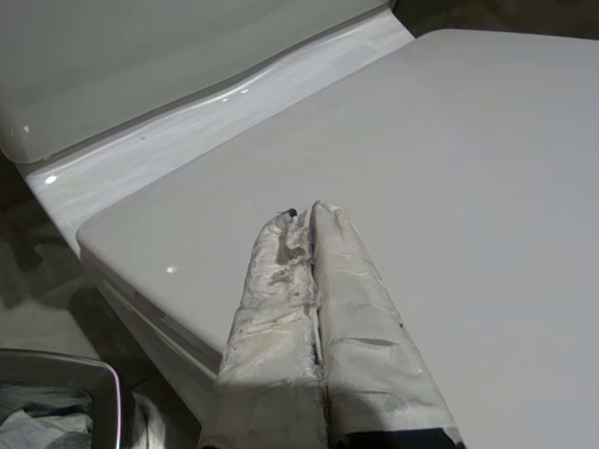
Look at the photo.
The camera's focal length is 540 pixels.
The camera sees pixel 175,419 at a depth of 29.6 in.
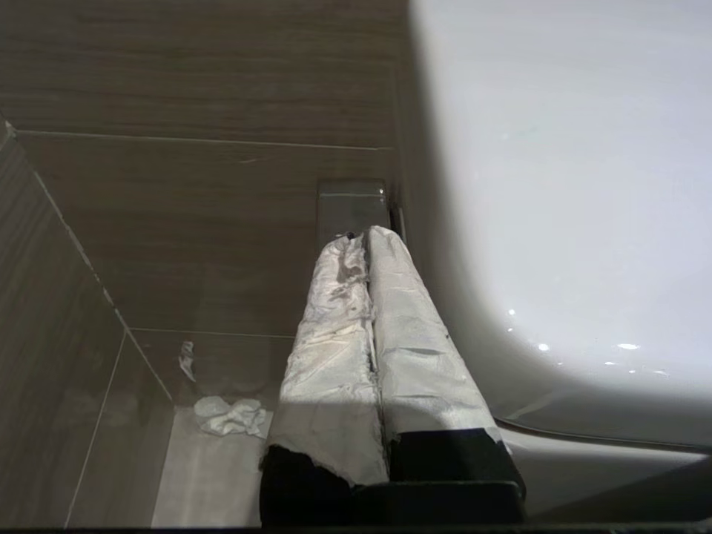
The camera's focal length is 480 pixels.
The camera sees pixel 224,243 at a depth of 19.1 in.
